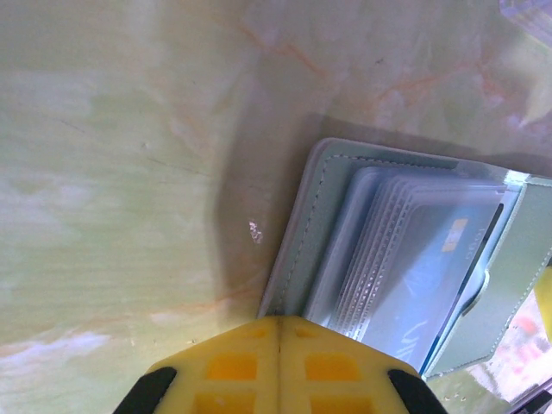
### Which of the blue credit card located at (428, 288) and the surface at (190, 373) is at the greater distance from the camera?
The blue credit card located at (428, 288) is farther.

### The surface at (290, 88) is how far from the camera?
That's 69 millimeters.

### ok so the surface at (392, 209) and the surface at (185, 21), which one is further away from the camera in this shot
My answer is the surface at (392, 209).

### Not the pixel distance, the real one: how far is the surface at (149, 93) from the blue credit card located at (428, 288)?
I'd say 97 millimeters.

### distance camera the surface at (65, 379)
Depth: 70 millimeters.

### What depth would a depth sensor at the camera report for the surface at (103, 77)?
Roughly 52 millimeters.

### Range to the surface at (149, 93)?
Its depth is about 56 millimeters.

